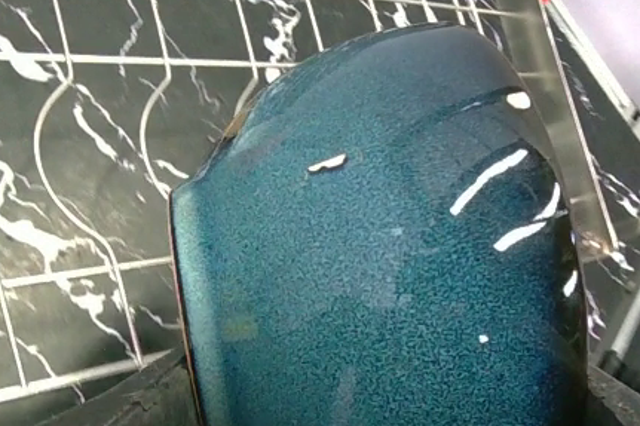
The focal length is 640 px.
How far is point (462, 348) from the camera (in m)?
0.105
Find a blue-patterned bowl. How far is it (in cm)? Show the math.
Location: (377, 256)
Opposite edges: (186, 320), (575, 255)
Size in pixels = √((575 - 186)² + (320 - 255)²) = 394 px
True size ≈ 7.0 cm
Depth = focal length × true size / size in pixels = 640 × 7.0 / 394 = 11.4 cm
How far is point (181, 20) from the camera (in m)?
0.320
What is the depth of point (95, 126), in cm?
28.5
